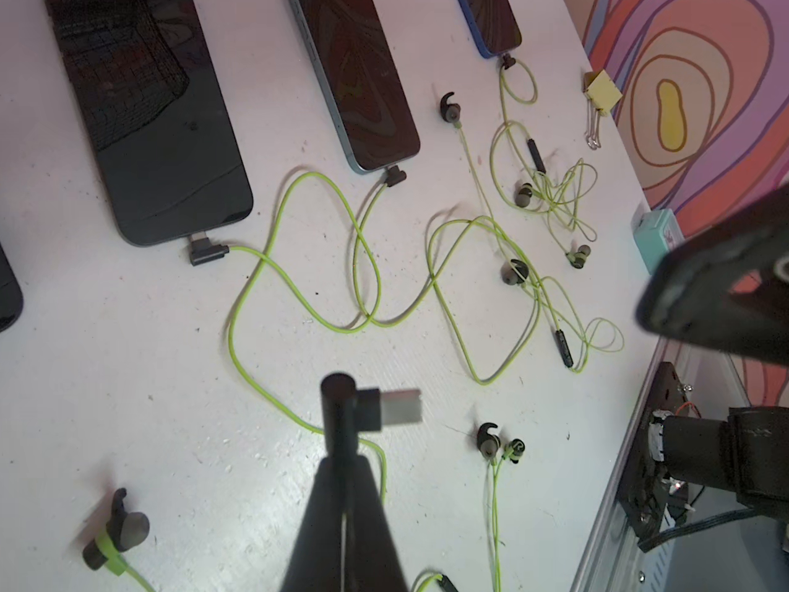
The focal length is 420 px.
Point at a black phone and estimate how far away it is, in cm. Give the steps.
Location: (127, 26)
Endpoints: (76, 96), (209, 56)
Apparent size = √((209 − 76)² + (96 − 56)²) = 139 px
Physical size ≈ 7.3 cm
Depth = focal length × physical size / apparent size = 420 × 7.3 / 139 = 22.1 cm
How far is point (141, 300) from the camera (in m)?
0.202
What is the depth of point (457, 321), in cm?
32.4
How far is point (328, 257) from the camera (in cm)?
26.7
